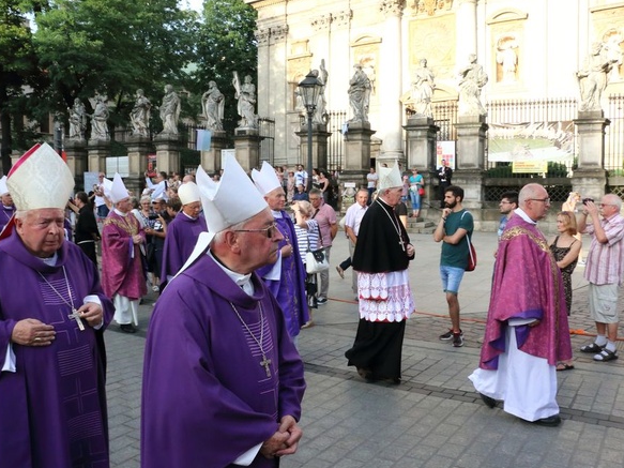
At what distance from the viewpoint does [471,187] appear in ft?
68.4

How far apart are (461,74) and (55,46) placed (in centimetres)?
2188

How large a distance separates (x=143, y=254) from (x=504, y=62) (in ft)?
78.6

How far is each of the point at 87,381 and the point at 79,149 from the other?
3353 cm

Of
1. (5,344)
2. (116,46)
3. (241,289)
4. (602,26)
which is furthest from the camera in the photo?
(116,46)

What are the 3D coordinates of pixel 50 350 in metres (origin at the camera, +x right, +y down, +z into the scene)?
(-1.43, 0.64, 3.46)

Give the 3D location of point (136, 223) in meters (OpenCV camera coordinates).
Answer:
(-2.70, -0.16, 9.72)

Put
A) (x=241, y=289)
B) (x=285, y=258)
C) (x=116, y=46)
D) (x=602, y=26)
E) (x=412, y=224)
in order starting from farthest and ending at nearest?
(x=116, y=46)
(x=602, y=26)
(x=412, y=224)
(x=285, y=258)
(x=241, y=289)

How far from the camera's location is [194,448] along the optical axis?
2.32 meters

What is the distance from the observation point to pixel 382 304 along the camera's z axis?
21.4 ft

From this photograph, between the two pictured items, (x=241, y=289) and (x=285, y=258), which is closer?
(x=241, y=289)

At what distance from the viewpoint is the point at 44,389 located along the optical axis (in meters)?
3.41

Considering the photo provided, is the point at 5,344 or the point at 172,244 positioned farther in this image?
the point at 172,244

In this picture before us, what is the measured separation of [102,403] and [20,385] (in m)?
0.54

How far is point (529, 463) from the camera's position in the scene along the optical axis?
182 inches

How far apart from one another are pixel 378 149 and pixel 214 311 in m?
31.5

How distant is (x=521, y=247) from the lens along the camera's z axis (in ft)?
18.2

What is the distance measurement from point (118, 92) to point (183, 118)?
245 inches

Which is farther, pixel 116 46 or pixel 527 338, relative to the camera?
pixel 116 46

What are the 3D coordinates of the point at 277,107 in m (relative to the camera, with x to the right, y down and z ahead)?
(-2.06, -7.60, 37.93)

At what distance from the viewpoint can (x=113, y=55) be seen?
34.7m

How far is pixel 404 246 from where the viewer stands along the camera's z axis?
6.67 metres

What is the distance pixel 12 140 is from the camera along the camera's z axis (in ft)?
141
